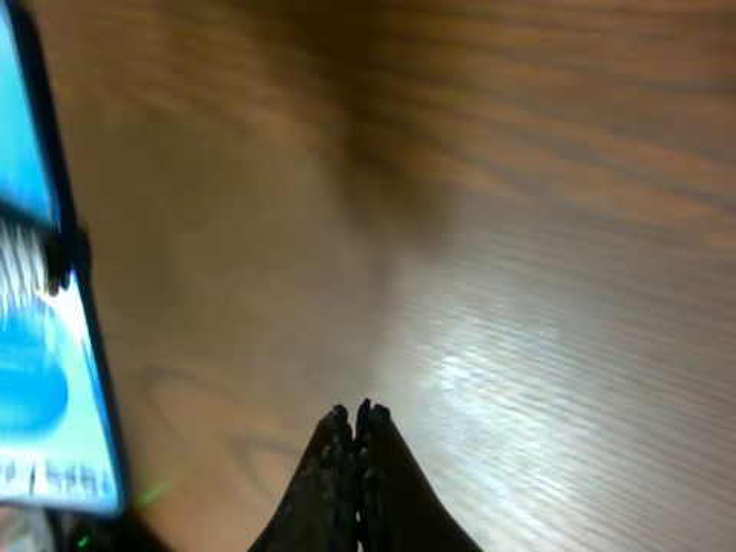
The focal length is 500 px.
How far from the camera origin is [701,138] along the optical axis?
0.611ft

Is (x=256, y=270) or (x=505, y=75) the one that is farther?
(x=256, y=270)

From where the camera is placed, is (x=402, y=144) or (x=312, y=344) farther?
(x=312, y=344)

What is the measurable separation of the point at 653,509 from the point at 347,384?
15.8cm

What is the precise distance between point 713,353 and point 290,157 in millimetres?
218

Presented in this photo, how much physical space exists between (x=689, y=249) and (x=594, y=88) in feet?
0.236

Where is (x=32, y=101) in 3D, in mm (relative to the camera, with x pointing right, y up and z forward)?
(-76, 40, 108)

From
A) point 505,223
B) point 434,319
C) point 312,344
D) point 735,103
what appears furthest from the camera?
point 312,344

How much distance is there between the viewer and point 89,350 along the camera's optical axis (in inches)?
5.32

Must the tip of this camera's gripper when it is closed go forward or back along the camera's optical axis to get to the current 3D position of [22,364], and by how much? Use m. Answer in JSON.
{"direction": "forward", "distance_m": 0.044}

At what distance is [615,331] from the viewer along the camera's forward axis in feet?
0.703

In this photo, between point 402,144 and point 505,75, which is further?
point 402,144

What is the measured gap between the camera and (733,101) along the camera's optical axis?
180mm

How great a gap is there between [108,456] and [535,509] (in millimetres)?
199

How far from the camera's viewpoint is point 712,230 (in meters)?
0.190

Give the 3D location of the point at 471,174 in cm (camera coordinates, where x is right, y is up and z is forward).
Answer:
(4.7, 4.7, 23.1)

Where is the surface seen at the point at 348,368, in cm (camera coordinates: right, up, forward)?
(-1.2, -5.4, 29.0)

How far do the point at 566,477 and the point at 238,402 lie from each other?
0.214 meters

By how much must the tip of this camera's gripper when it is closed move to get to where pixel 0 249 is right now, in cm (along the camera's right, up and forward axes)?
(-8.3, 4.1, 1.9)

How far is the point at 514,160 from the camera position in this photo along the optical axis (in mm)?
220

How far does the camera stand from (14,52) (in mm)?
104

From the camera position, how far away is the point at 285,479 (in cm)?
33.7

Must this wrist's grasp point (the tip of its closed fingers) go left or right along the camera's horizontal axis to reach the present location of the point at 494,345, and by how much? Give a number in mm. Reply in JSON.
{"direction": "right", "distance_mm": 66}

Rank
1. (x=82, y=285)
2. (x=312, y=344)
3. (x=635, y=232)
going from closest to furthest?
(x=82, y=285) < (x=635, y=232) < (x=312, y=344)

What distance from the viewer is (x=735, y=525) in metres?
0.206

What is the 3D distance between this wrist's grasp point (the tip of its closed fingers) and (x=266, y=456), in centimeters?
27.2

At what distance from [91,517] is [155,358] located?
0.203 metres
